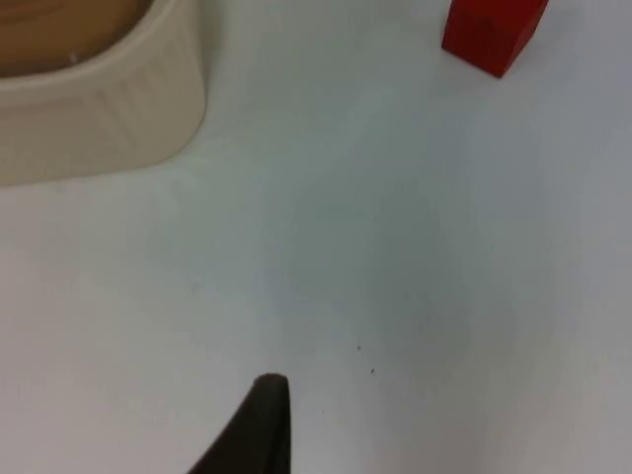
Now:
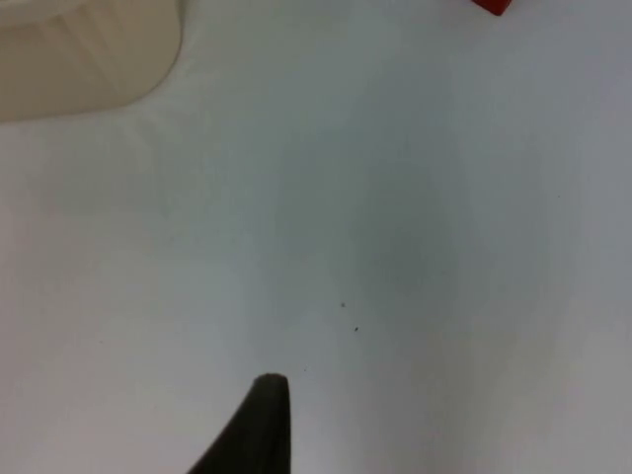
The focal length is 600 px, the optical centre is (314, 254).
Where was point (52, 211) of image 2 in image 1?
[86, 263]
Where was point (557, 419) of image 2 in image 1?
[567, 457]
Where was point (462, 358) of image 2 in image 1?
[473, 399]
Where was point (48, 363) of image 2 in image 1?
[79, 406]
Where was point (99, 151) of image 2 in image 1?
[129, 207]
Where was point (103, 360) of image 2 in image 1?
[131, 403]
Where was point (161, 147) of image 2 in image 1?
[187, 202]
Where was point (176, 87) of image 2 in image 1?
[200, 147]
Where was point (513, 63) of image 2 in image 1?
[511, 121]
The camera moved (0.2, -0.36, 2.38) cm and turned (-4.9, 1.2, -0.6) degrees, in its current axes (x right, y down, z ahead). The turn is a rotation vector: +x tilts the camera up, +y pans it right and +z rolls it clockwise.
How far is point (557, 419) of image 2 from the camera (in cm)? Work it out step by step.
In image 1: (567, 457)
Lens distortion: small
With the camera's turn undone = (567, 457) rotated by (4.9, -1.2, 0.6) degrees = (545, 402)
Shift in y = 402 - 419 = -17 px
Pixels from centre = 402 - 254 = 148 px
Depth = (focal length * move down - pixels from centre * move ahead) / shift = (600 * (-0.36) - 148 * 2.38) / (-17) = (-216 - 352.24) / (-17) = -568.24 / (-17) = 33.4 cm
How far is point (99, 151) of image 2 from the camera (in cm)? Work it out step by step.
In image 1: (129, 207)
Lens distortion: small
With the camera's turn undone = (129, 207) rotated by (4.9, -1.2, 0.6) degrees = (114, 152)
Shift in x = 114 - 99 = 15 px
Pixels from centre = 114 - 314 = -200 px
Depth = (focal length * move right - pixels from centre * move ahead) / shift = (600 * 0.2 - (-200) * 2.38) / 15 = (120 - (-476)) / 15 = 596 / 15 = 39.7 cm
